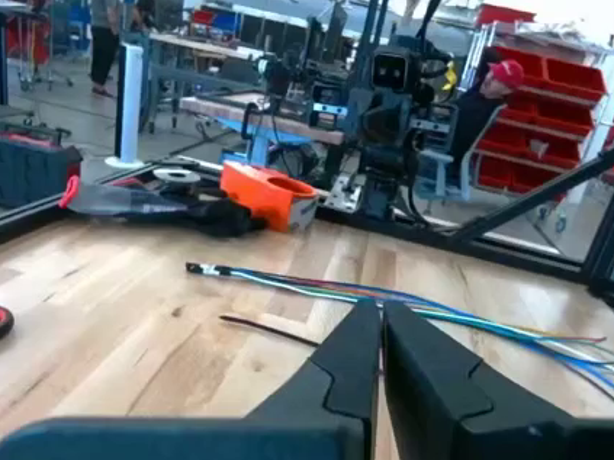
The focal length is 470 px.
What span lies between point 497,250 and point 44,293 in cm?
61.1

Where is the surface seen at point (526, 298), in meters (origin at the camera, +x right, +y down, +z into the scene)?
(0.298, 0.093, 0.618)

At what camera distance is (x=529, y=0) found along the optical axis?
3.023 meters

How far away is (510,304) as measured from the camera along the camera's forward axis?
0.588 metres

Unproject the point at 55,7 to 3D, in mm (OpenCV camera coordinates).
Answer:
(-2269, -2012, 4432)

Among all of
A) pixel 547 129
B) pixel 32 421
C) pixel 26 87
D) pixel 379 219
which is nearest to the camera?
pixel 32 421

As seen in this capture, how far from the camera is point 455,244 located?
73.6 centimetres

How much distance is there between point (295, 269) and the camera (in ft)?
1.895

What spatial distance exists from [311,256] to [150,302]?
23.1 cm

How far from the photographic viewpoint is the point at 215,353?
40.0cm

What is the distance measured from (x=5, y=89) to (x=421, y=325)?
4.690m

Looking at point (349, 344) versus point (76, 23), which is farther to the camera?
point (76, 23)

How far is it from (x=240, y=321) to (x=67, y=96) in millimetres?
4781

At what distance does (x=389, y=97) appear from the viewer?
55.3 centimetres

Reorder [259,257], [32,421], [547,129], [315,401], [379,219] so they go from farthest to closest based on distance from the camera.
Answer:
[547,129] > [379,219] > [259,257] > [32,421] > [315,401]

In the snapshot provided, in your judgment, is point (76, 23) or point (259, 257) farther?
point (76, 23)

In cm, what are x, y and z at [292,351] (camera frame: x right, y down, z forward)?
(-1.2, 10.9, 42.0)

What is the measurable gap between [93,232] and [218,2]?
160.28 inches

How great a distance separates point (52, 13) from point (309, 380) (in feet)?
17.060

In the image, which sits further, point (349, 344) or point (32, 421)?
point (32, 421)

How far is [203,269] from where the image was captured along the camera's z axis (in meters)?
0.525

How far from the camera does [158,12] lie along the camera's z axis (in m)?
4.249

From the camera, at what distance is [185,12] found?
4.224 metres
